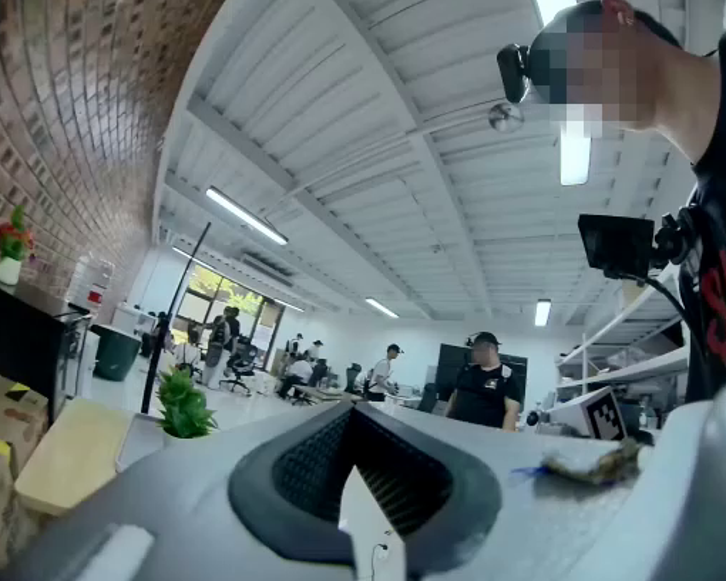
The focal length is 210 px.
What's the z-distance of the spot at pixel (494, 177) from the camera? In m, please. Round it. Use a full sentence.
The scene depth at the spot at pixel (494, 177) is 1.6 meters.

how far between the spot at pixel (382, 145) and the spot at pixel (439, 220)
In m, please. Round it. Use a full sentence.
Going straight from the spot at pixel (382, 145) to the spot at pixel (439, 220) covers 1.2 meters.

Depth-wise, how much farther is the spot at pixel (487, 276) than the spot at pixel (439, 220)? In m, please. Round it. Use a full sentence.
The distance from the camera to the spot at pixel (487, 276) exceeds that to the spot at pixel (439, 220) by 0.8 meters.

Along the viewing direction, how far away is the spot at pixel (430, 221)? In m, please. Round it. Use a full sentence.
In camera coordinates, the spot at pixel (430, 221) has a depth of 2.5 meters.

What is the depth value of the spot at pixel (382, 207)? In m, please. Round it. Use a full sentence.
Seen from the camera, the spot at pixel (382, 207) lies at a depth of 2.5 meters.

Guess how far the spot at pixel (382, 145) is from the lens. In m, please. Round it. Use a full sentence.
Along the camera's viewing axis, the spot at pixel (382, 145) is 1.6 meters out.

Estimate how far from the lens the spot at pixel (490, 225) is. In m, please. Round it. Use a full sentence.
The camera sees the spot at pixel (490, 225) at a depth of 2.2 meters.

